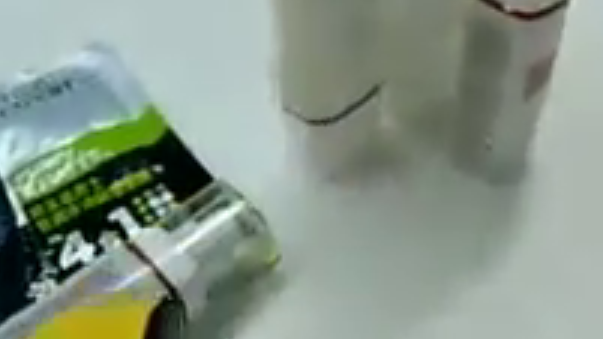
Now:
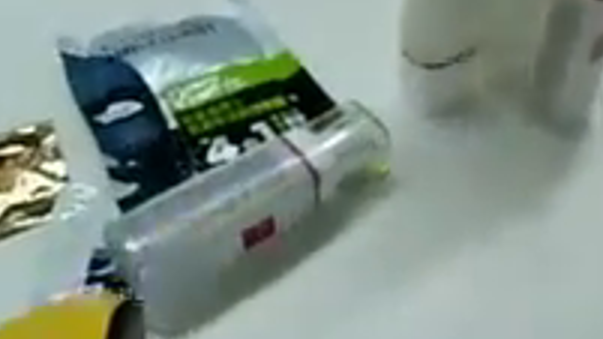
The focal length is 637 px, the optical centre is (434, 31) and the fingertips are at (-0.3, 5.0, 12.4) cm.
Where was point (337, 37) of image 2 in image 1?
[213, 85]
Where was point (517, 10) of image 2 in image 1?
[422, 38]
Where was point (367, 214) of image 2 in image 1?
[259, 315]
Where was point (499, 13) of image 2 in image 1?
[398, 45]
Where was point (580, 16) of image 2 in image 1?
[506, 41]
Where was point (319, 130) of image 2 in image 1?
[188, 216]
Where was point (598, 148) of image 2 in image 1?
[541, 192]
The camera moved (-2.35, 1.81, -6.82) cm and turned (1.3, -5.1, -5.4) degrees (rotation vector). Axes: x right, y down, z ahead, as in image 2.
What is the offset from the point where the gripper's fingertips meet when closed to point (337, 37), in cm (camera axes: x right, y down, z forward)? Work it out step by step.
In image 1: (213, 85)
Lens distortion: too large to triangulate
Depth by eye: about 35.6 cm
Right of the camera = (x - centre x) * depth / focal length = (337 - 434) * 35.6 / 637 = -5.4 cm
Down from the camera = (y - centre y) * depth / focal length = (37 - 31) * 35.6 / 637 = 0.3 cm
Offset = (right, down, depth) - fingertips = (-5.4, 0.3, 35.6) - (-0.3, 5.0, 12.4) = (-5.1, -4.7, 23.2) cm
Between the fingers? no
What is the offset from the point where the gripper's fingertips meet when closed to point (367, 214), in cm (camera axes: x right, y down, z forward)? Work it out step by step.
In image 1: (259, 315)
Lens distortion: too large to triangulate
Depth by eye: about 26.0 cm
Right of the camera: about -2.8 cm
Down from the camera: about 7.7 cm
Offset = (right, down, depth) - fingertips = (-2.8, 7.7, 26.0) - (-0.3, 5.0, 12.4) = (-2.5, 2.7, 13.6) cm
Between the fingers? no
